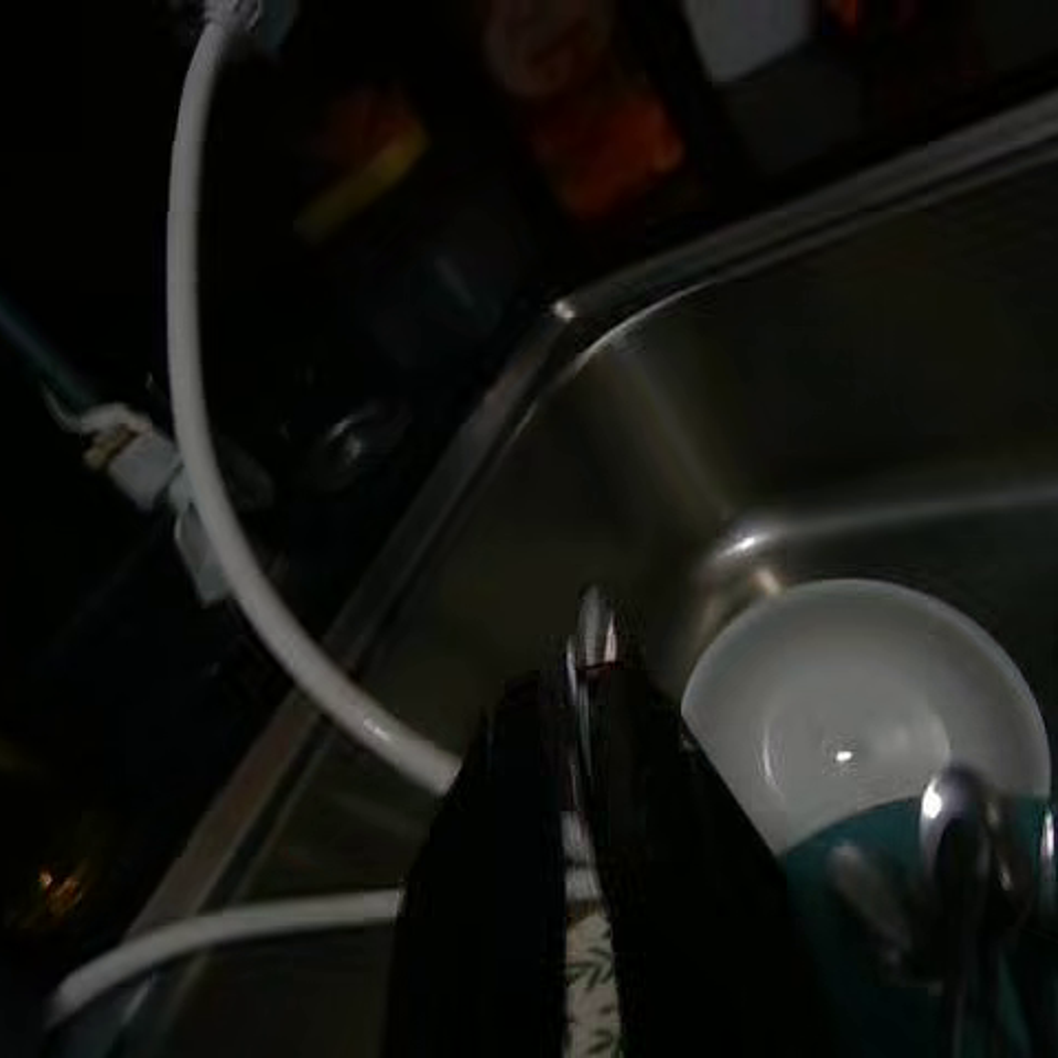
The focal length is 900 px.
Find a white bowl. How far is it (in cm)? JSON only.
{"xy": [840, 693], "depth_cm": 45.5}
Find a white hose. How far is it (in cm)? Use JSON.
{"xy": [243, 571], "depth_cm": 28.5}
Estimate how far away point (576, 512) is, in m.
0.522
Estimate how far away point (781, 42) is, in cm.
63.0
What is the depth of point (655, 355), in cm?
53.5
